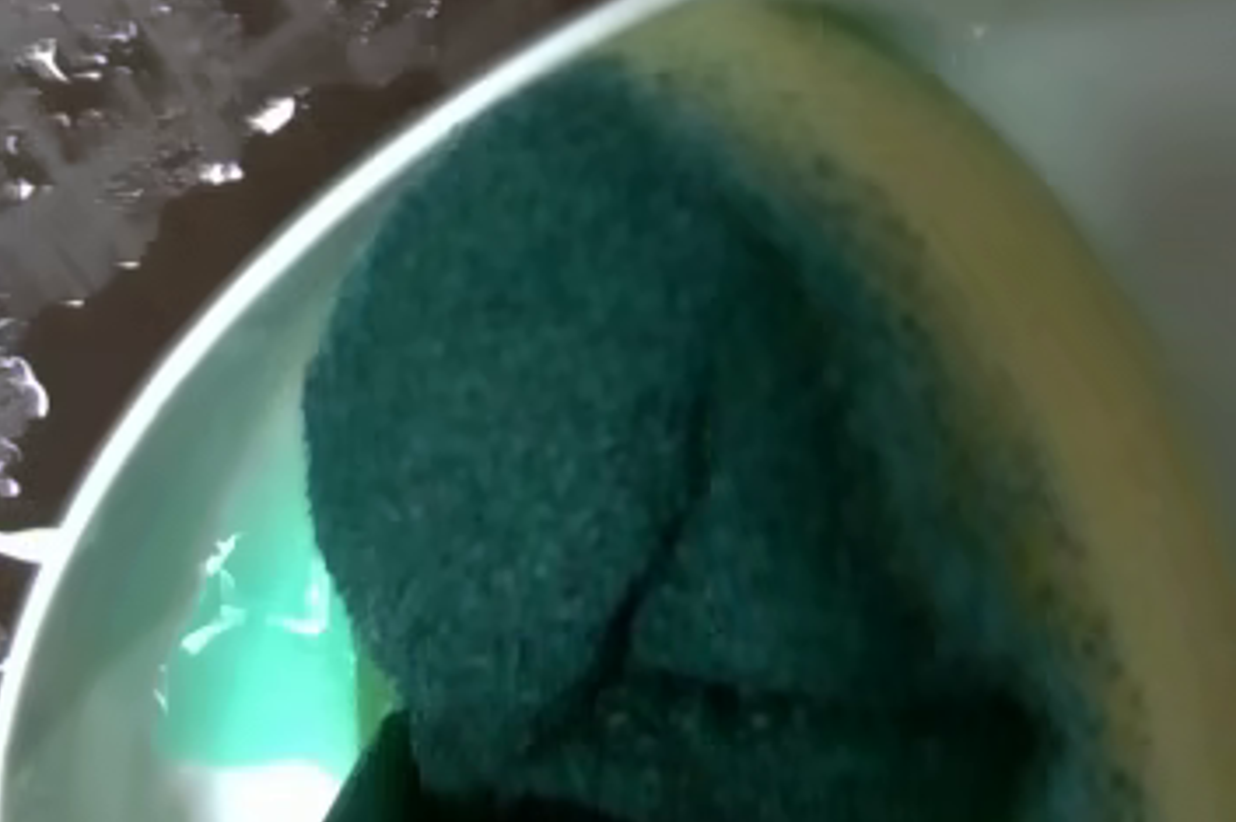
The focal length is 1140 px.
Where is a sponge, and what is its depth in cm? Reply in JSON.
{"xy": [772, 543], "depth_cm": 7.8}
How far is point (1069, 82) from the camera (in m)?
0.08
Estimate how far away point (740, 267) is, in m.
0.08
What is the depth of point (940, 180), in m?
0.08
